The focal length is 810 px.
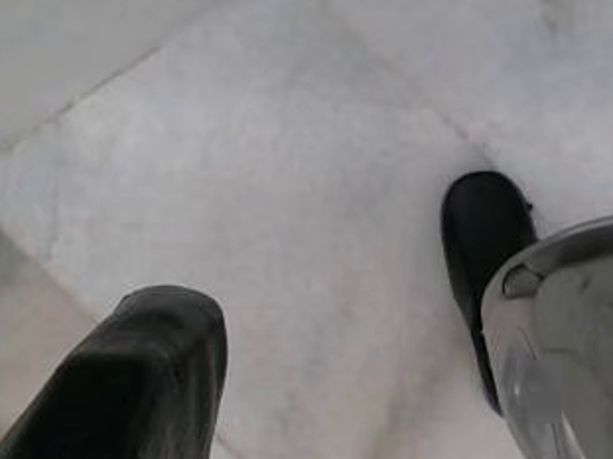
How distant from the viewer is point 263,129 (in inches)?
24.76

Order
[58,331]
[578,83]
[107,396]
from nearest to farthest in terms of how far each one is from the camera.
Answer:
[107,396] → [578,83] → [58,331]

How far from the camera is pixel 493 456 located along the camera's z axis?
0.61 meters

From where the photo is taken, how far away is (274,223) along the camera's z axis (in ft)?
2.08

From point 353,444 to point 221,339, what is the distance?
55.3cm

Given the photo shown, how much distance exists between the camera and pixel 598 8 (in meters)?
0.58

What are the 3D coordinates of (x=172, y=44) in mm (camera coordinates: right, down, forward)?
(-103, -143, 637)

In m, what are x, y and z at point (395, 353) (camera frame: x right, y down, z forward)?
(0.069, 0.097, 0.620)

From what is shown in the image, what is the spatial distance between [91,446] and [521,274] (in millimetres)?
337

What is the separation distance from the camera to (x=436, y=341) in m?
0.61

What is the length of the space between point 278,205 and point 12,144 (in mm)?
223

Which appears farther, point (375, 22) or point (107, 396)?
point (375, 22)

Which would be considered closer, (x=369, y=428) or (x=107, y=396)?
(x=107, y=396)

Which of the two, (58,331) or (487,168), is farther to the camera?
(58,331)

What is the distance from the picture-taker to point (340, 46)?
0.61 m

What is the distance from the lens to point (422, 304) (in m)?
0.61

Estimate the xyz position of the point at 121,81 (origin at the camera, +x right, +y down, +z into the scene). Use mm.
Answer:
(-144, -115, 647)

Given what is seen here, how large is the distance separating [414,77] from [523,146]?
0.10 m

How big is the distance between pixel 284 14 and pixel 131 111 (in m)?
0.14

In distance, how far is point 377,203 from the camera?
617 mm

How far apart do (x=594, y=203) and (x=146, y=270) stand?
0.35m

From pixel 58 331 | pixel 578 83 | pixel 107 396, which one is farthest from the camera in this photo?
pixel 58 331

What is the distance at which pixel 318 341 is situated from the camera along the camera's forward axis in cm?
63.2
